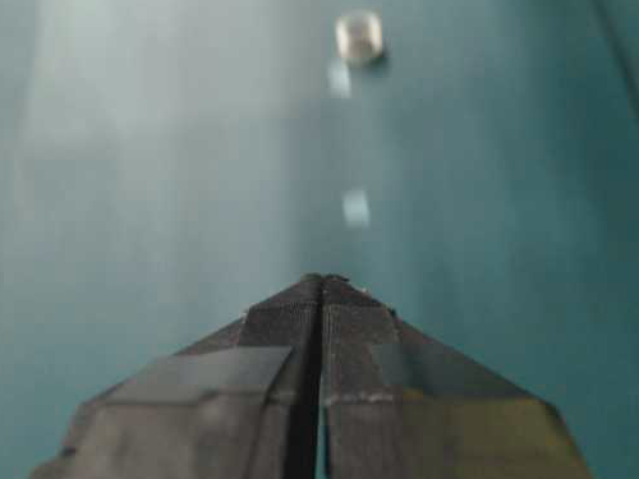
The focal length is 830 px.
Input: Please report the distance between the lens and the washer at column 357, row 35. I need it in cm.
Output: 47.7 centimeters.
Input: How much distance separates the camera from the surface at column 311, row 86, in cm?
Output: 46.3 centimeters.
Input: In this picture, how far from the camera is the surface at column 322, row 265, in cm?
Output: 40.1 centimeters.
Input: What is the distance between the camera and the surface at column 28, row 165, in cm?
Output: 45.9 centimeters.
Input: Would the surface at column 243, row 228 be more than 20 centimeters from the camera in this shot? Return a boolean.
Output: True
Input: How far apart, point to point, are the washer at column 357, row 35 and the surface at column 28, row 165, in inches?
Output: 7.7 inches.
